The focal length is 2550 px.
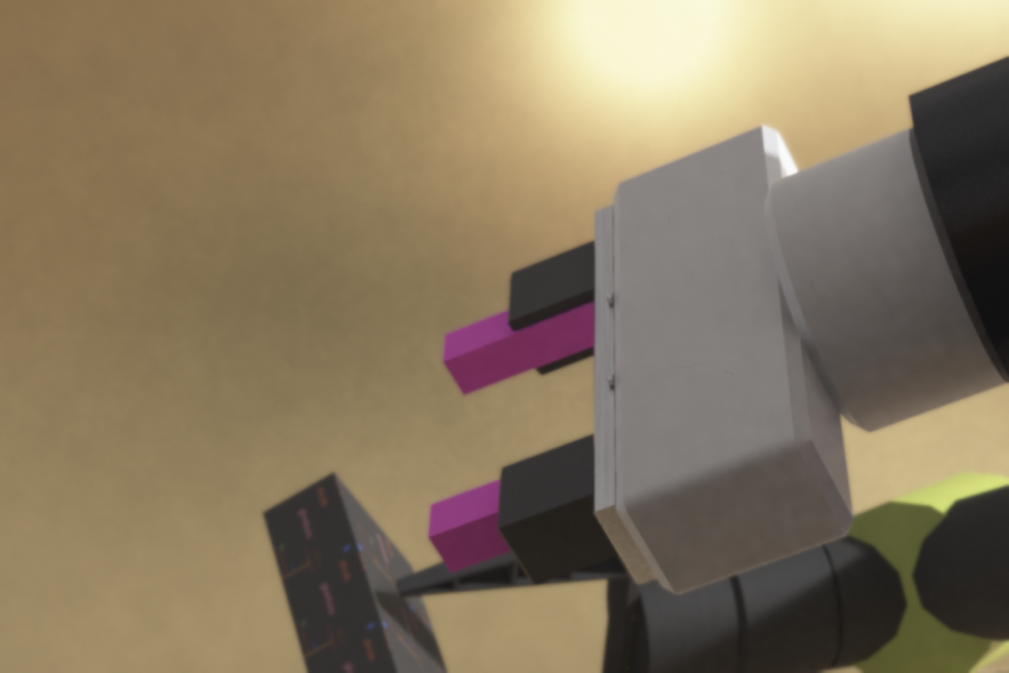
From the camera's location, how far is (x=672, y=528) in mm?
562

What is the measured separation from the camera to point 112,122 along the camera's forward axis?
3916 millimetres

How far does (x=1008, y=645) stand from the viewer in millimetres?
1270

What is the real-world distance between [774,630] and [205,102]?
2.801 meters

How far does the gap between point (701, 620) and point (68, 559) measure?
2.874m

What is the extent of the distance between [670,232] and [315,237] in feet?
10.948

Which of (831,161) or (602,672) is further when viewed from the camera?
(602,672)

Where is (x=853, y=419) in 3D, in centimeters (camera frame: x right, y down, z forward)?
(8.1, 1.9, 59.3)

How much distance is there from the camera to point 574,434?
4014 millimetres

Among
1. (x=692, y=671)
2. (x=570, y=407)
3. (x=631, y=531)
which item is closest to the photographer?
(x=631, y=531)

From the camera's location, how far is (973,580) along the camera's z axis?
118.6cm

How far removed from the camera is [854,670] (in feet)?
13.397

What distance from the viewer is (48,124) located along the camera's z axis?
153.94 inches

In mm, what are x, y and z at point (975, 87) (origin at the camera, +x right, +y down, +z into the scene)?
(106, -56, 577)

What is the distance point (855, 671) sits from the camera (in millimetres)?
4084

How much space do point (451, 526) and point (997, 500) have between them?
0.632 m

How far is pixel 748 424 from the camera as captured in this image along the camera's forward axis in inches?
22.07

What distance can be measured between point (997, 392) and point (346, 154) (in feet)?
3.596

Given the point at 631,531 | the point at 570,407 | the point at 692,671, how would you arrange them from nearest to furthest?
the point at 631,531, the point at 692,671, the point at 570,407

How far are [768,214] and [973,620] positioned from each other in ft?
2.155

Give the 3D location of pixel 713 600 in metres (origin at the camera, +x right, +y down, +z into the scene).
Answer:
(0.101, 0.127, 1.227)

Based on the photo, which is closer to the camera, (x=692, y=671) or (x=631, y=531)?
(x=631, y=531)

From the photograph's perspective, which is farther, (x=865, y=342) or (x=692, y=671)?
(x=692, y=671)
